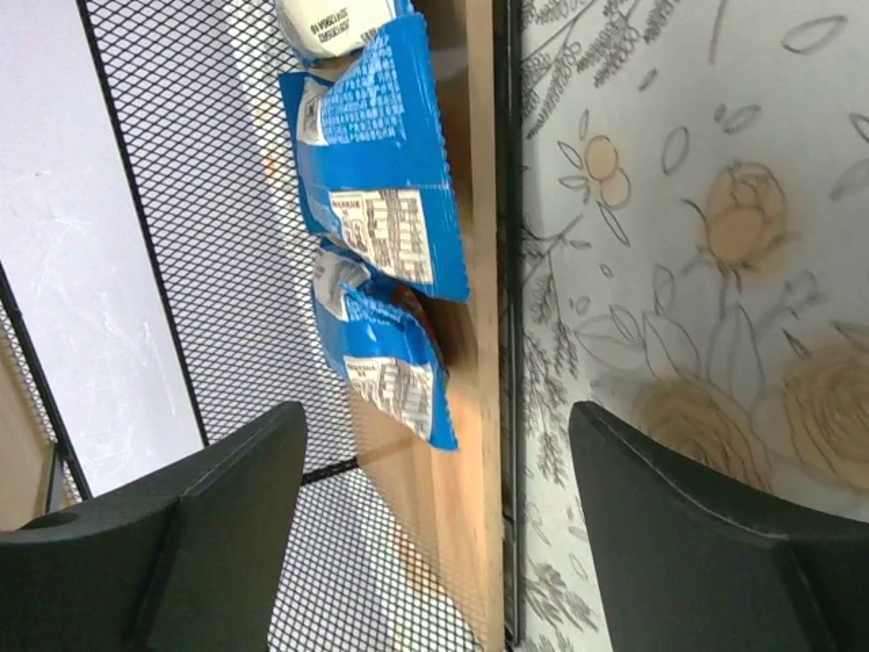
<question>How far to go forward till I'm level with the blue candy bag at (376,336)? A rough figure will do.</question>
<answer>Roughly 0.04 m</answer>
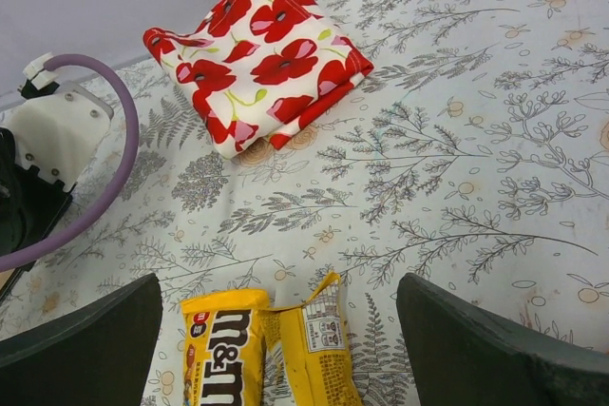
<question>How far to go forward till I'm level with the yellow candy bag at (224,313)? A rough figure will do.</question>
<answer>Roughly 0.05 m</answer>
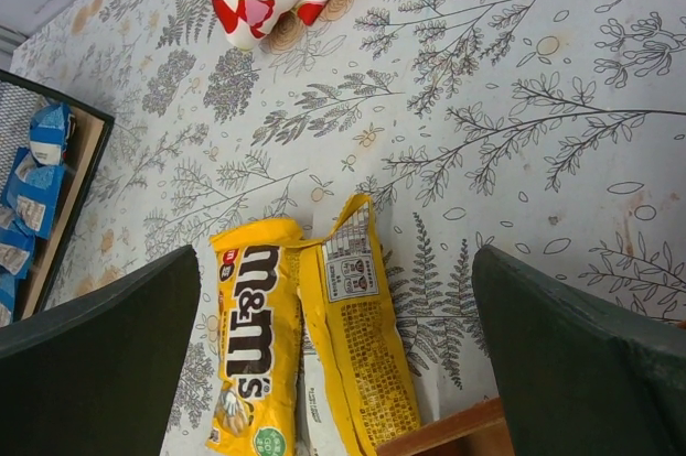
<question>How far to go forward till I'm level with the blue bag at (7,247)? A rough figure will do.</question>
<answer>Roughly 0.16 m</answer>
